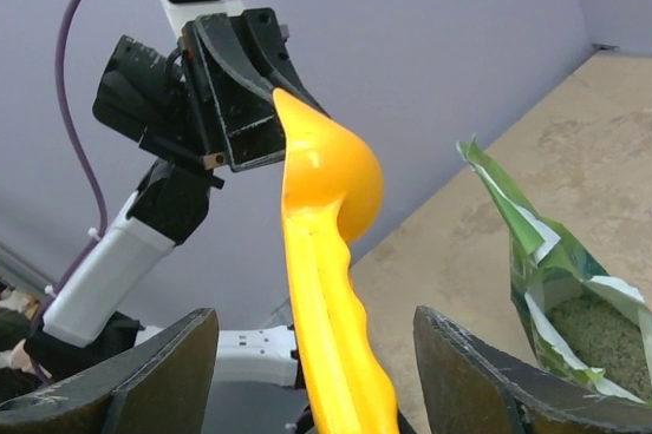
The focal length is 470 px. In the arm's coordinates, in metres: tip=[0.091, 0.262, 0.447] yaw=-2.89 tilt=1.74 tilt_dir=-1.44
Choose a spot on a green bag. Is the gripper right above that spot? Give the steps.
Green bag: pixel (595, 336)
Spot straight below the gripper: (313, 317)
Gap right in the picture ~ 0.095 m
Gap up in the picture ~ 0.200 m, after correcting for the viewing angle (in raw pixels, the point is below the landing spot)
Picture right, in the arm's axes = (cos(yaw), sin(yaw)) = (cos(-2.89), sin(-2.89)) = (-0.969, -0.249)
Picture up, in the arm's axes = (-sin(yaw), cos(yaw)) = (0.249, -0.969)
Move = gap right * picture right + gap up * picture up = 0.095 * (-0.969, -0.249) + 0.200 * (0.249, -0.969) = (-0.042, -0.217) m
Goal = tip + move = (0.091, 0.262) + (-0.042, -0.217) = (0.049, 0.045) m
Length of the move = sqrt((-0.042)**2 + (-0.217)**2) = 0.221 m
Lined up (within 0.02 m)? 0.221 >= 0.02, so no
